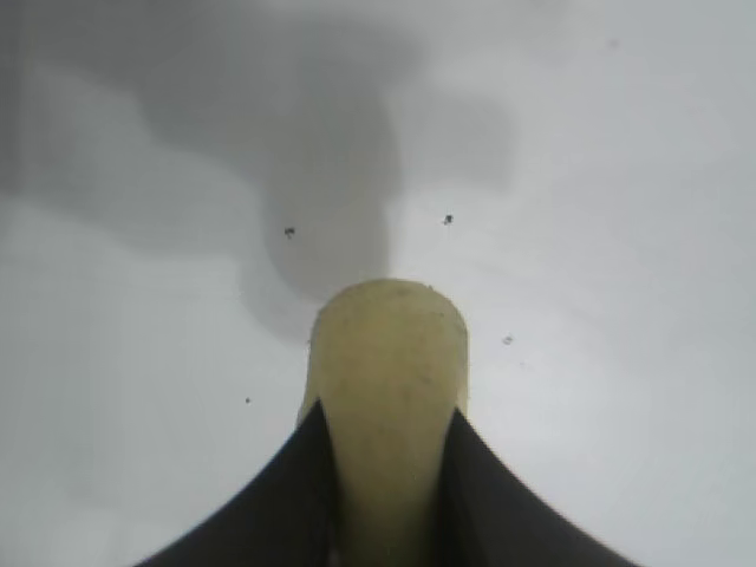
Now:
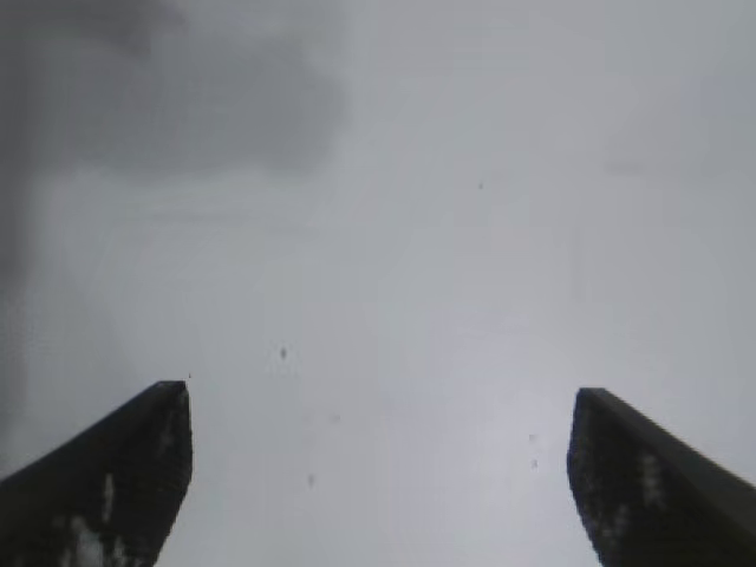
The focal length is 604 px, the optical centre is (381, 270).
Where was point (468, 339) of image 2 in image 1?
[722, 214]
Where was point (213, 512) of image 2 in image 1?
[267, 419]
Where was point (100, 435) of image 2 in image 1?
on the gripper
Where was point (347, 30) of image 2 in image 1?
out of view
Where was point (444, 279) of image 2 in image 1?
[711, 105]
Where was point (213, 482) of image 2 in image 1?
[274, 376]
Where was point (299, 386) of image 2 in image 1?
[434, 250]
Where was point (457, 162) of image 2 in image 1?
out of view
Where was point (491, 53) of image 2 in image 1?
out of view
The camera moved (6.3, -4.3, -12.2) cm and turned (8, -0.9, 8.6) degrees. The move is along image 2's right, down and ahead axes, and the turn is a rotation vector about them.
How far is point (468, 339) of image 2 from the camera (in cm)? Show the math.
Match in image 1: (722, 214)
Lens distortion: small
Corrected for the turn = (722, 214) rotated by (-8, 0.9, -8.6) degrees = (725, 247)
Shift in x = 725 - 468 = 257 px
Pixels from centre = 725 - 381 = 344 px
Depth = (focal length * move right - pixels from centre * move ahead) / shift = (604 * 6.3 - 344 * (-12.2)) / 257 = (3805.2 - (-4196.8)) / 257 = 8002 / 257 = 31.1 cm
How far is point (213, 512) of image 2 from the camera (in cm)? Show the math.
Match in image 1: (267, 419)
Lens distortion: small
Corrected for the turn = (267, 419) rotated by (-8, 0.9, -8.6) degrees = (303, 527)
Shift in x = 303 - 213 = 90 px
Pixels from centre = 303 - 381 = -78 px
Depth = (focal length * move right - pixels from centre * move ahead) / shift = (604 * 6.3 - (-78) * (-12.2)) / 90 = (3805.2 - 951.6) / 90 = 2853.6 / 90 = 31.7 cm
